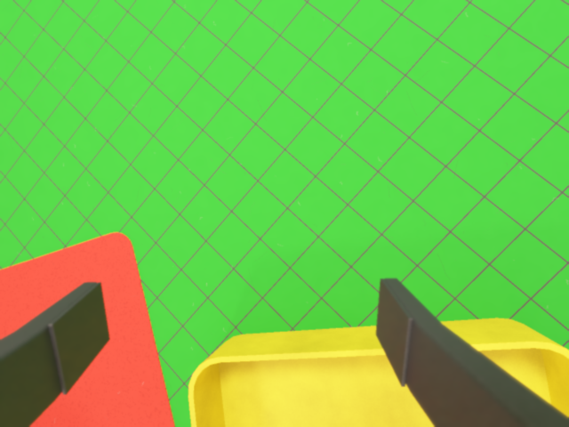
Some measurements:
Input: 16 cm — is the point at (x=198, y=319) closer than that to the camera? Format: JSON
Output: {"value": false}
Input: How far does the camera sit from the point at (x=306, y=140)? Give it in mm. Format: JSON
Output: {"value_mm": 239}
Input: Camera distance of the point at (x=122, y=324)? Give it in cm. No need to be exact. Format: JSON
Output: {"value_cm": 26}
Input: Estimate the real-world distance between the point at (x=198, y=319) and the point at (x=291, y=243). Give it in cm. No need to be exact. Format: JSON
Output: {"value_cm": 10}
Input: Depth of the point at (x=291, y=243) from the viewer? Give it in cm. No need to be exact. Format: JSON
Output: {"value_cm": 24}
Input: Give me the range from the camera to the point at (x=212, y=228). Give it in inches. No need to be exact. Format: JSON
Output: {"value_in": 10}
